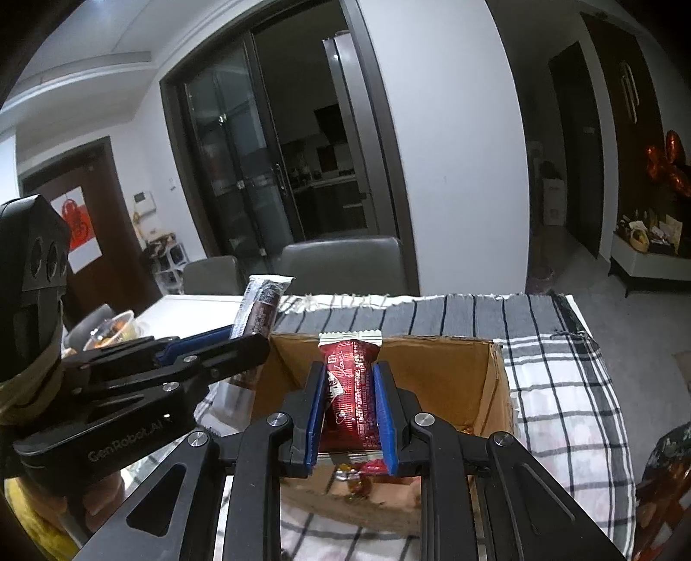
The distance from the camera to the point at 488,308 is 47 cm.
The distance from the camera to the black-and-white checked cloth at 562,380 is 28 cm.
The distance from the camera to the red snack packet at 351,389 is 11 cm.
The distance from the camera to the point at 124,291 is 165 cm.
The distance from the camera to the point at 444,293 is 139 cm.
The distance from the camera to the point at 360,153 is 136 cm.
